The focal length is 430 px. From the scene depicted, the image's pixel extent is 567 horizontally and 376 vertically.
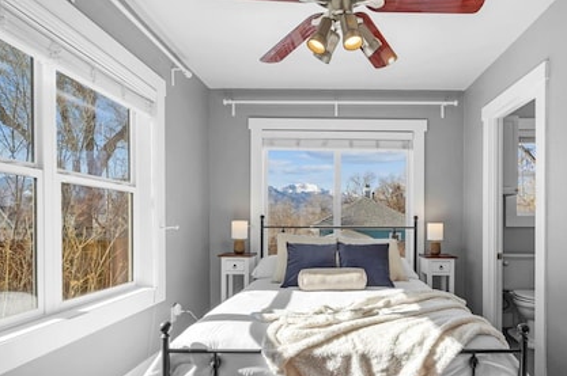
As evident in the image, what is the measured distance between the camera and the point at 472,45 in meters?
3.17

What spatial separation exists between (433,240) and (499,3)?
85.1 inches

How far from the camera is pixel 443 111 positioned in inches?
169

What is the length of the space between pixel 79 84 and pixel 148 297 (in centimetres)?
143

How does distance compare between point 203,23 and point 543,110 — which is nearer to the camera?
point 543,110

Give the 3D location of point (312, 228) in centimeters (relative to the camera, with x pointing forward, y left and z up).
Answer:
(443, -31, -43)

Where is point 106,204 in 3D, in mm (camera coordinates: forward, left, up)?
(2888, 1102, -115)

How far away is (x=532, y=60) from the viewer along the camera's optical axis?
2.76 meters

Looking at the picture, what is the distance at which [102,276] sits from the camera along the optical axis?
2792mm

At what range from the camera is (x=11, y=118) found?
214 cm

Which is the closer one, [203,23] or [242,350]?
[242,350]

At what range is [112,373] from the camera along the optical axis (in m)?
2.64

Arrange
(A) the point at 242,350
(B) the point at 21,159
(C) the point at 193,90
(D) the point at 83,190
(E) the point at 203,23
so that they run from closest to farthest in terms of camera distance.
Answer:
(A) the point at 242,350
(B) the point at 21,159
(D) the point at 83,190
(E) the point at 203,23
(C) the point at 193,90

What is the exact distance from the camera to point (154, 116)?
3293 millimetres

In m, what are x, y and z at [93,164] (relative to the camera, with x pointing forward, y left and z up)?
(2.76, 1.12, 0.13)

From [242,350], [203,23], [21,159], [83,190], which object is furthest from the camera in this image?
[203,23]

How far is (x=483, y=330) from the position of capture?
1.78 meters

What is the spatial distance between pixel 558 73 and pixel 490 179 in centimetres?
124

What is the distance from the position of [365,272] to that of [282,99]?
6.85ft

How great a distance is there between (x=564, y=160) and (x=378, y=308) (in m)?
1.42

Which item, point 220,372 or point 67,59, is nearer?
point 220,372

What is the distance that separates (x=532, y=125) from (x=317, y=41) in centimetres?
294

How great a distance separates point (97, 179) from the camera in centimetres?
274
